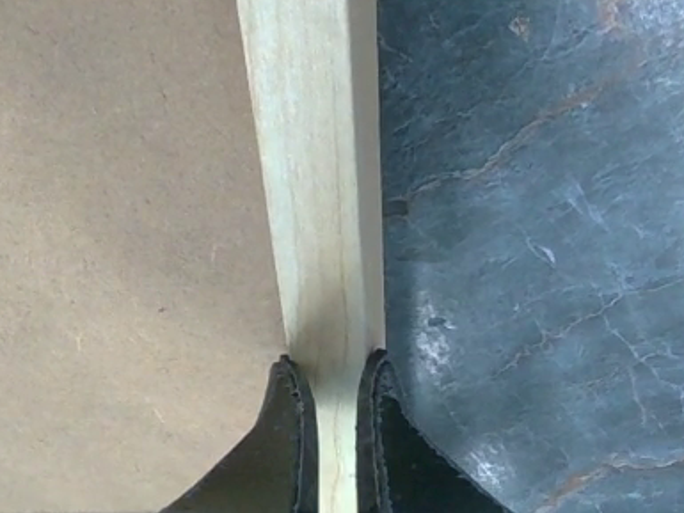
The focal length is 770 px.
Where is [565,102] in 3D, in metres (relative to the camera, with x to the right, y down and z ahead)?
(0.048, -0.033, 0.166)

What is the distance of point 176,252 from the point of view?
0.19 meters

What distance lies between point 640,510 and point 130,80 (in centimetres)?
21.2

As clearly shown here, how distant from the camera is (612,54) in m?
0.16

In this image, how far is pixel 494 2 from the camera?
0.16 metres

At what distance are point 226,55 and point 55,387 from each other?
0.425 feet

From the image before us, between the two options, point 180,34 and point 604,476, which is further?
point 604,476

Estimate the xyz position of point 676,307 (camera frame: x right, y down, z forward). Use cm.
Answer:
(8.7, 1.3, 19.7)

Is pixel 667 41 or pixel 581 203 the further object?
pixel 581 203

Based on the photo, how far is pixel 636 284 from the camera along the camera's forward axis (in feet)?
0.64

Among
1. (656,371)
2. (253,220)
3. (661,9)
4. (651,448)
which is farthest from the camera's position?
(651,448)

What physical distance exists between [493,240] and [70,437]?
15.3cm

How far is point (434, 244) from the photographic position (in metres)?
0.20

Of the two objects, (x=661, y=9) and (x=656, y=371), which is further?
(x=656, y=371)

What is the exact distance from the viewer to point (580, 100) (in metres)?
0.17

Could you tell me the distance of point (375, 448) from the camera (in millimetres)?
97

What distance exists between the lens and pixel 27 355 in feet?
0.74

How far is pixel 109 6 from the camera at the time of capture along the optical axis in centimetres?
15.4

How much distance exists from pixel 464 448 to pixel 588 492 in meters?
0.05

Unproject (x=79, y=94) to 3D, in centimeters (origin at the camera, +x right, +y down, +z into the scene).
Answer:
(-5.7, -3.5, 16.8)

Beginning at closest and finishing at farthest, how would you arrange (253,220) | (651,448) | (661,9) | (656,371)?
1. (661,9)
2. (253,220)
3. (656,371)
4. (651,448)

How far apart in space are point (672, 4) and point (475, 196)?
0.06m

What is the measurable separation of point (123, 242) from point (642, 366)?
0.473 feet
